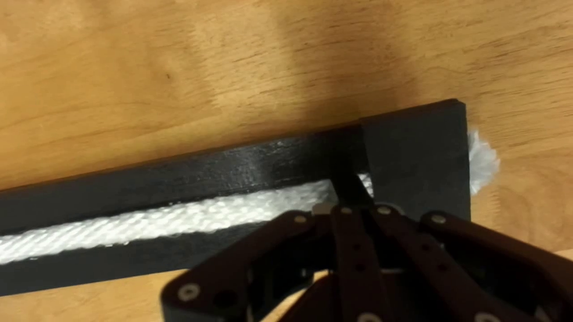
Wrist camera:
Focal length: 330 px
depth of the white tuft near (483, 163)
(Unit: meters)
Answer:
It's roughly 0.169 m from the lens.
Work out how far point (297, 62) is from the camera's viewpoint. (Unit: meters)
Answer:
Close to 0.210 m.
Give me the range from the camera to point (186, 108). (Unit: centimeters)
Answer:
22.5 cm from the camera.
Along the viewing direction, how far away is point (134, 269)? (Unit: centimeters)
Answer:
Somewhere near 20.1 cm.
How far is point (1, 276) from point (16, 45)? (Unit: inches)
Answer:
6.0 in
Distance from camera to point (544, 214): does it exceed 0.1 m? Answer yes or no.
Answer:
yes
